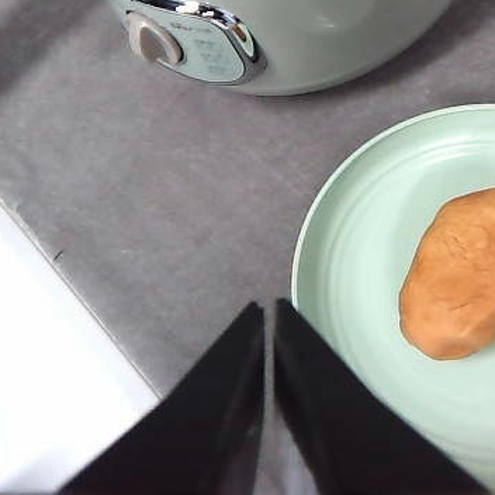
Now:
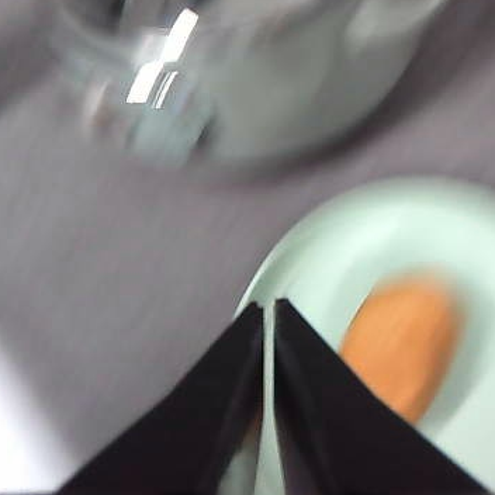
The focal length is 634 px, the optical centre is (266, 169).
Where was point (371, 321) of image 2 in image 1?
[442, 243]
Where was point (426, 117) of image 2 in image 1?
out of view
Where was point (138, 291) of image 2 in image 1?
[196, 220]
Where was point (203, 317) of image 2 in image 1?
[263, 244]
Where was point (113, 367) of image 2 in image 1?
[175, 295]
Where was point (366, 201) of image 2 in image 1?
[432, 119]
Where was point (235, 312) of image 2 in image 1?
[296, 239]
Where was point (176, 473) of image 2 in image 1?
on the gripper
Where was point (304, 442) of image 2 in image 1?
on the gripper
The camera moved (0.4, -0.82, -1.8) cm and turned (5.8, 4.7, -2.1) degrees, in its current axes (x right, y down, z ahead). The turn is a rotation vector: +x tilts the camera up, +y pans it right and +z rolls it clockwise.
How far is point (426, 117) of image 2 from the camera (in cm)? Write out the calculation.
In image 1: out of view, so can't triangulate
Depth ≈ 44.2 cm
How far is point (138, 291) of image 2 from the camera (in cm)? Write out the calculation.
In image 1: (196, 220)
Lens distortion: small
With the camera's turn undone = (196, 220) rotated by (-5.8, -4.7, 2.1) degrees = (138, 283)
Parallax in y = 283 − 291 = -8 px, too small to triangulate
Depth ≈ 42.2 cm
